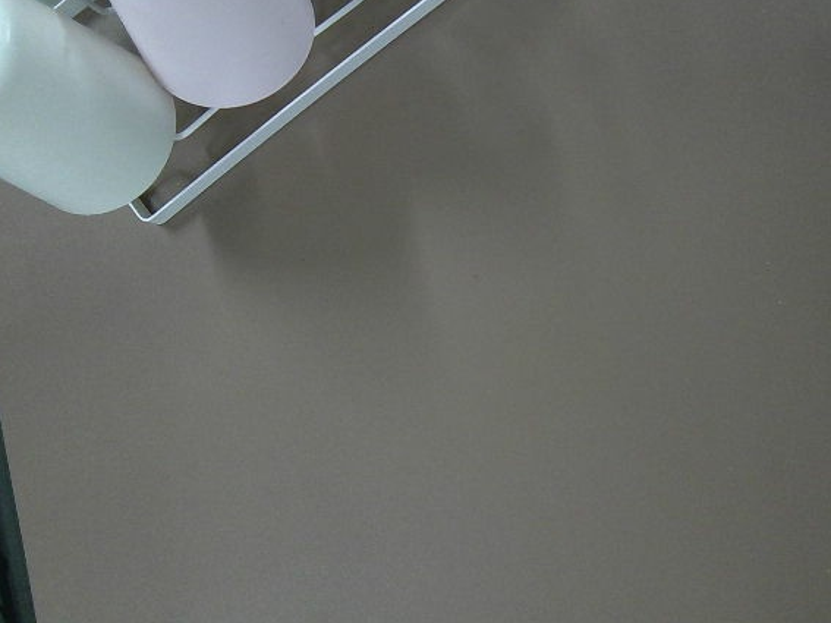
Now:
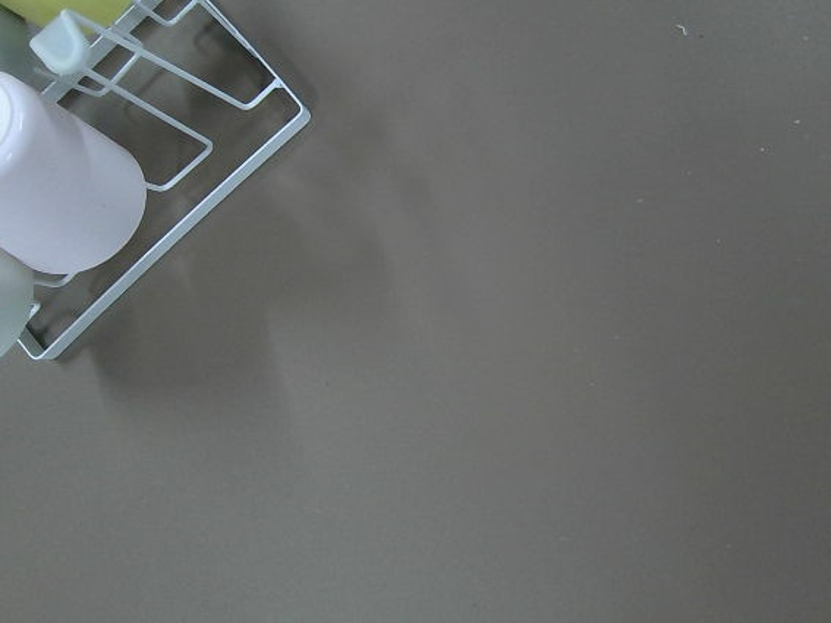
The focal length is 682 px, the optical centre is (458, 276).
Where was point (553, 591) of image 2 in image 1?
[712, 525]
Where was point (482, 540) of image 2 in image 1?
[637, 463]
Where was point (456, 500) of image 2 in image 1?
[611, 418]
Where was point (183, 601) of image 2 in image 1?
[293, 501]
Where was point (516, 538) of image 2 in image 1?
[676, 465]
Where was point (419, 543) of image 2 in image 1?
[565, 460]
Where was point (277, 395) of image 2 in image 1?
[416, 285]
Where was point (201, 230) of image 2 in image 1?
[341, 93]
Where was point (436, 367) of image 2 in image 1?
[600, 269]
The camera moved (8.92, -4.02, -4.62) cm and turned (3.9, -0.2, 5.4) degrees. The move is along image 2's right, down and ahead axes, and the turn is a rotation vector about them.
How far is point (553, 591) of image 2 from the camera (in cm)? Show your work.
In image 1: (712, 525)
Lens distortion: small
With the camera's turn undone = (712, 525) rotated by (-3.9, 0.2, -5.4) degrees = (747, 553)
Disparity in x = 747 - 553 = 194 px
Pixels from centre = 747 - 458 = 289 px
Depth = (focal length · move right - pixels from centre · move ahead) / disparity = (682 · 8.92 - 289 · (-4.62)) / 194 = (6083.44 - (-1335.18)) / 194 = 7418.62 / 194 = 38.2 cm
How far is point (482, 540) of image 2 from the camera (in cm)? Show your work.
In image 1: (637, 463)
Lens distortion: small
With the camera's turn undone = (637, 463) rotated by (-3.9, 0.2, -5.4) degrees = (663, 496)
Disparity in x = 663 - 482 = 181 px
Pixels from centre = 663 - 458 = 205 px
Depth = (focal length · move right - pixels from centre · move ahead) / disparity = (682 · 8.92 - 205 · (-4.62)) / 181 = (6083.44 - (-947.1)) / 181 = 7030.54 / 181 = 38.8 cm
